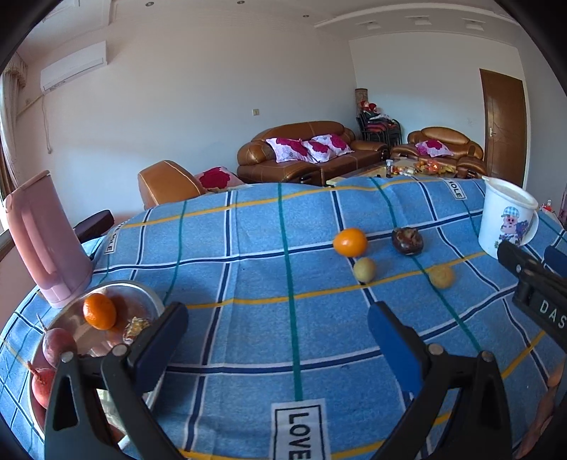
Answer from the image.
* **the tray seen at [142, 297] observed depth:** 200 millimetres
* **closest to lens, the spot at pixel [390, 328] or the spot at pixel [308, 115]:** The spot at pixel [390, 328]
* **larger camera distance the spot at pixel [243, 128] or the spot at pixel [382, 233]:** The spot at pixel [243, 128]
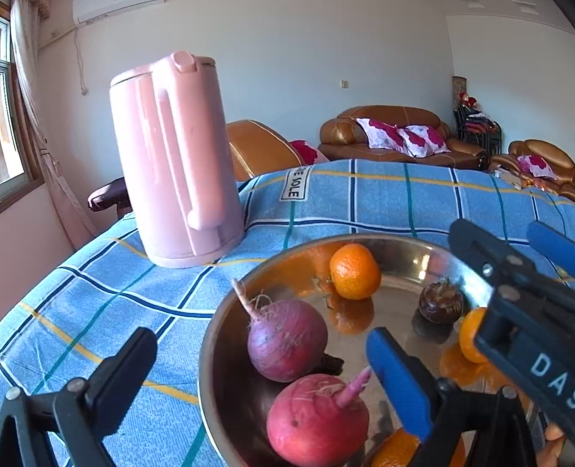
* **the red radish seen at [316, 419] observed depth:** 84 millimetres
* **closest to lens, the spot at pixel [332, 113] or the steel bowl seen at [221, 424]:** The steel bowl seen at [221, 424]
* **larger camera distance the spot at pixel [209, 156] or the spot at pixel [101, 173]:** The spot at pixel [101, 173]
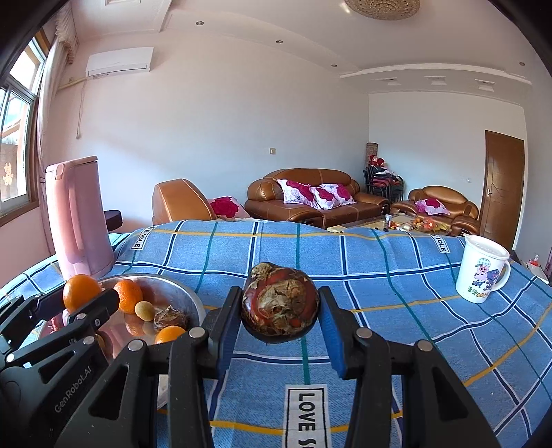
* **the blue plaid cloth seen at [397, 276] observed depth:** 319 millimetres
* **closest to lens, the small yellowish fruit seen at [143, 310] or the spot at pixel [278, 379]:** The spot at pixel [278, 379]
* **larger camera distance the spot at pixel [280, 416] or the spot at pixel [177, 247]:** The spot at pixel [177, 247]
